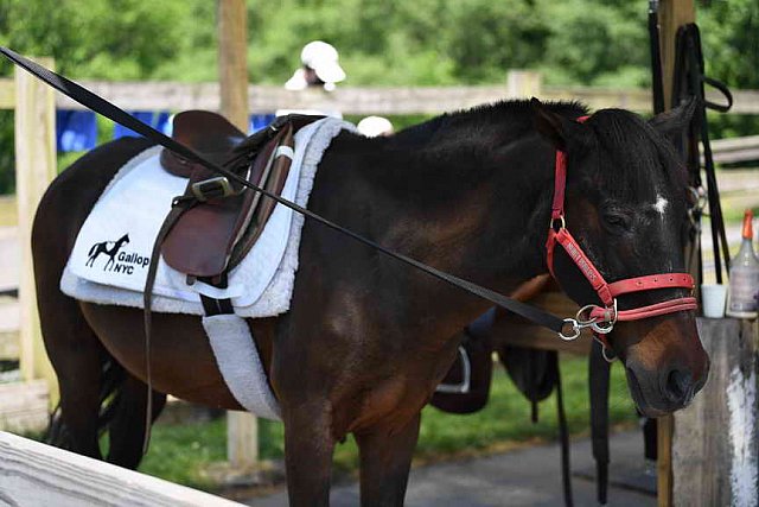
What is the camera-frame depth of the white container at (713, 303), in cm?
380.1
